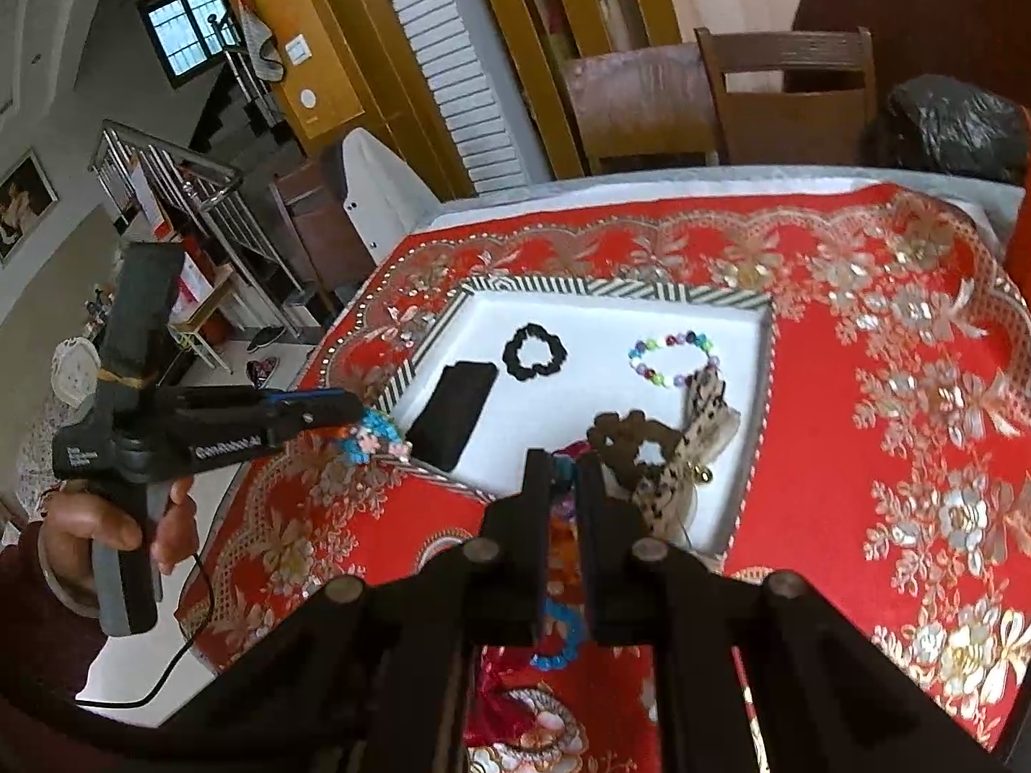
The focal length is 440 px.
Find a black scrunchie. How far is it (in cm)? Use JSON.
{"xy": [532, 329], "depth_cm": 44.0}
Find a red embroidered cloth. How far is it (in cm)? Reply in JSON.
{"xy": [892, 414], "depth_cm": 26.9}
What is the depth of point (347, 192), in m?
1.029
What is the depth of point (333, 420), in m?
0.229
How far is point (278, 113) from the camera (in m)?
2.807
